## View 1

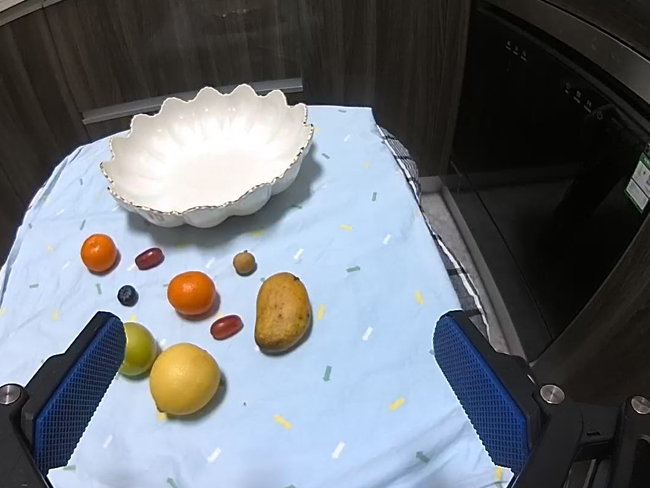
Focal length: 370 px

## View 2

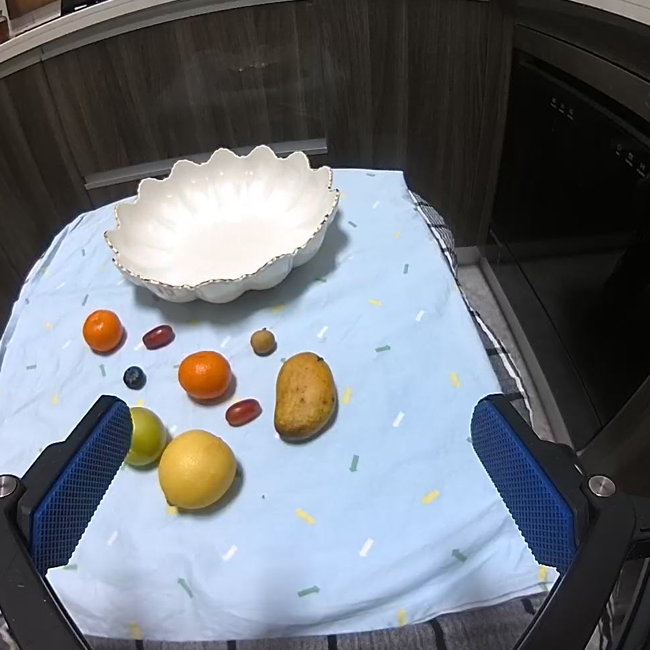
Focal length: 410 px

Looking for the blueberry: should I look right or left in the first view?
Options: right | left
left
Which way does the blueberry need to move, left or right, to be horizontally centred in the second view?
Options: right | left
right
